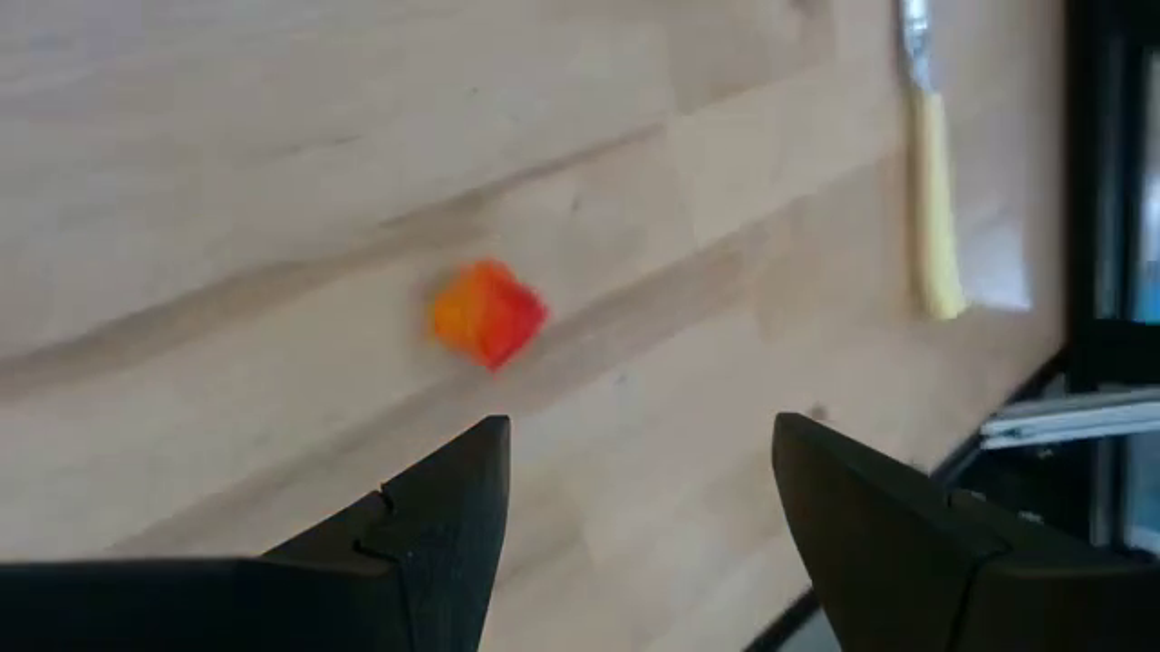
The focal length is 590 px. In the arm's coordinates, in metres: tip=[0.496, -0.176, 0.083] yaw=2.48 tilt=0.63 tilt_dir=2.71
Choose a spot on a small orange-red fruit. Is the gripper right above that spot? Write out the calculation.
Small orange-red fruit: at (484, 312)
Going straight down, the gripper lands at: (499, 367)
Offset right in the picture ≈ -0.002 m
Offset up in the picture ≈ 0.015 m
Picture right, in the arm's axes = (cos(yaw), sin(yaw)) = (cos(2.48), sin(2.48)) = (-0.789, 0.614)
Picture up, in the arm's axes = (-sin(yaw), cos(yaw)) = (-0.614, -0.789)
Move = offset right × picture right + offset up × picture up = -0.002 × (-0.789, 0.614) + 0.015 × (-0.614, -0.789) = (-0.008, -0.013) m
Target = tip + move = (0.496, -0.176) + (-0.008, -0.013) = (0.488, -0.189) m
Length of the move = √((-0.008)² + (-0.013)²) = 0.015 m
Lined up (within 0.02 m)? 0.015 < 0.02, so yes
